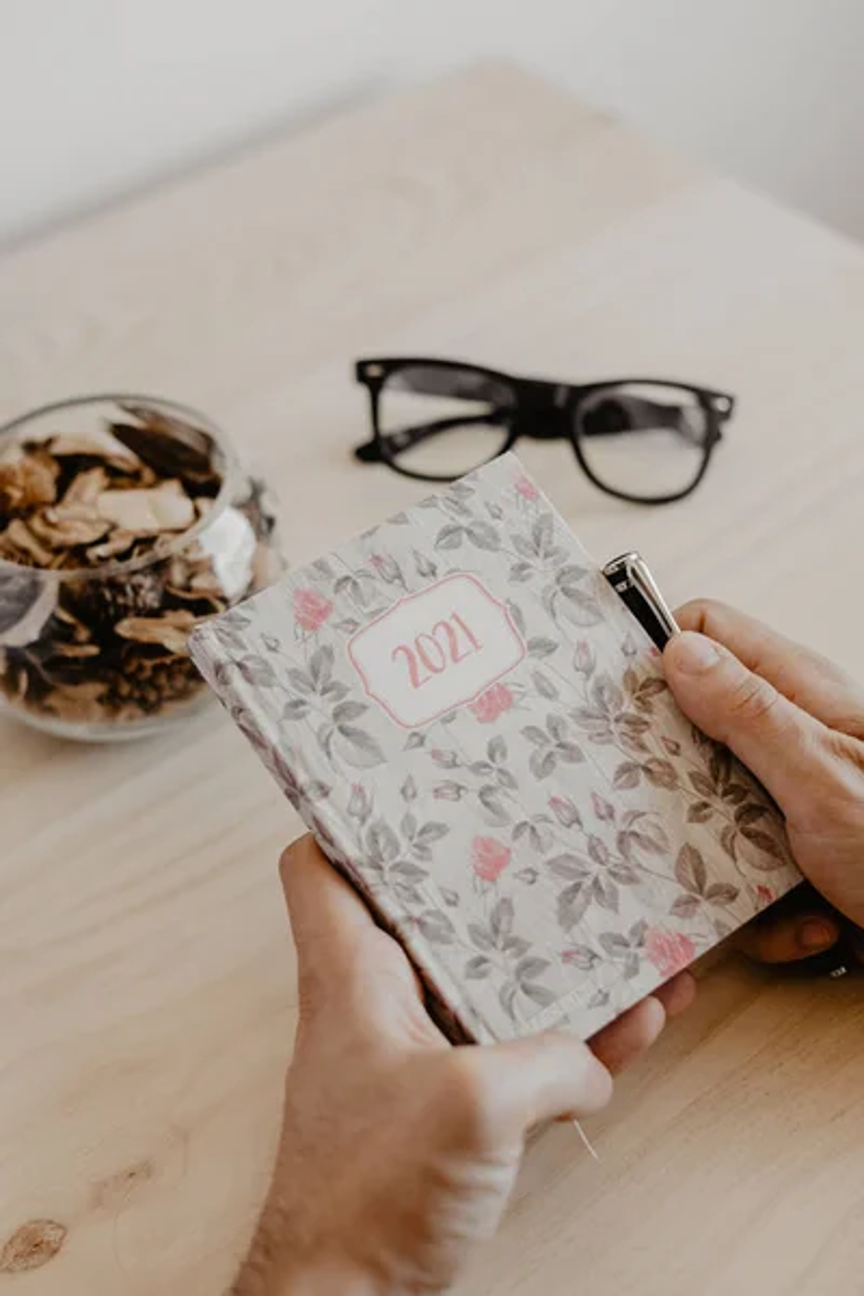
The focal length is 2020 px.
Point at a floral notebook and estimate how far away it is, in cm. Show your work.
Position in the image: (500, 759)
Edge pixels: (318, 560), (681, 966)
Span in the image = √((681 - 318)² + (966 - 560)²) = 545 px
Actual span ≈ 15.8 cm
Depth = focal length · actual span / span in the image = 2020 · 15.8 / 545 = 58.6 cm
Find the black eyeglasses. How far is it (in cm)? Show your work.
Position in the image: (506, 411)
Edge pixels: (372, 411), (718, 437)
Span in the image = √((718 - 372)² + (437 - 411)²) = 347 px
Actual span ≈ 13.6 cm
Depth = focal length · actual span / span in the image = 2020 · 13.6 / 347 = 79.2 cm
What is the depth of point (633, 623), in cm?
61.4
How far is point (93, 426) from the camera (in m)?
0.707
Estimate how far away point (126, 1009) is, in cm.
62.1
